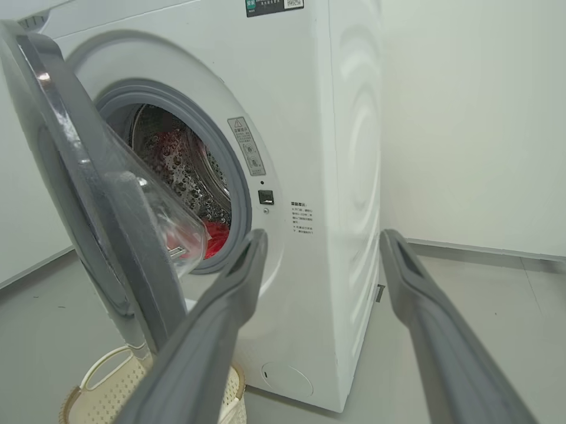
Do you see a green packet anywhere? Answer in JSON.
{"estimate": false}
